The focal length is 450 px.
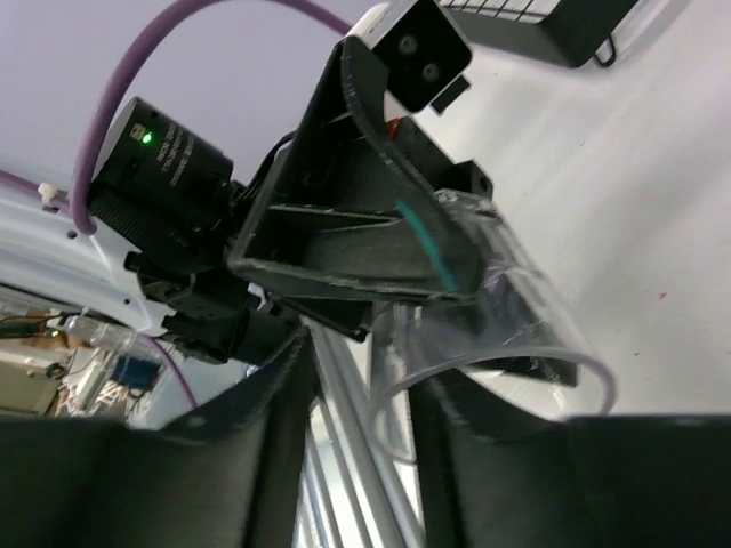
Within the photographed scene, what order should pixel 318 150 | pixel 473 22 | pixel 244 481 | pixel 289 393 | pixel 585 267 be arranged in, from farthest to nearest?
pixel 473 22 > pixel 585 267 > pixel 318 150 > pixel 289 393 > pixel 244 481

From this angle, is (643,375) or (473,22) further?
(473,22)

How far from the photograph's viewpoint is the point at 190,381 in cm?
75.3

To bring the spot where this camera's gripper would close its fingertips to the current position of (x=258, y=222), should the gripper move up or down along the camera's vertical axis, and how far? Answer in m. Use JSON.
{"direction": "up", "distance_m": 0.038}

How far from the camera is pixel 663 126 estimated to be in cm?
27.4

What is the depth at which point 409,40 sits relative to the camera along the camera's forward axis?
0.203 metres

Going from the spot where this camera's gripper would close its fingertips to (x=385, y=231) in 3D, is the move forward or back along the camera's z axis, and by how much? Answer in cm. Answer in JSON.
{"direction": "back", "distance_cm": 2.4}

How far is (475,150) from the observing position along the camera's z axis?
407 mm

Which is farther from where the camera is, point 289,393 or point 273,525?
point 289,393

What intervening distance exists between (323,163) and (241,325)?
1.143 ft

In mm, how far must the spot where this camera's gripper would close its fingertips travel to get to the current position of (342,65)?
98

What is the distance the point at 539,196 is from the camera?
12.94 inches

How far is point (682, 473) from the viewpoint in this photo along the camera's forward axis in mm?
31

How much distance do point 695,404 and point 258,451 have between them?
0.754 ft

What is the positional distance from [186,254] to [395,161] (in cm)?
15.1

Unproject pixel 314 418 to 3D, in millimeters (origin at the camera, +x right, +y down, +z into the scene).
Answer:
(-48, 141, 439)

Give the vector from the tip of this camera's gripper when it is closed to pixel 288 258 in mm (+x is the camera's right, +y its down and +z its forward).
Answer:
(-23, -26, 2)

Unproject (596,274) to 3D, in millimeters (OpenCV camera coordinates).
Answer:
(143, 0, 271)

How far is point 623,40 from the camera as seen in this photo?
0.321 metres

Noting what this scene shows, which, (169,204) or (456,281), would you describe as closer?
(456,281)

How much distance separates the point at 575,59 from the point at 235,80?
0.495 metres

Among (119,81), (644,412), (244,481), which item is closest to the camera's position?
(244,481)

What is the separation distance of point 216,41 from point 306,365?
64.3cm

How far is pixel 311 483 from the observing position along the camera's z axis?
1.325 ft

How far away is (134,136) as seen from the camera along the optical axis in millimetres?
197

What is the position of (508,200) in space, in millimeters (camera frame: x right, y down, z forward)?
(115, -59, 352)

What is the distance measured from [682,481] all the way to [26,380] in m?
4.836
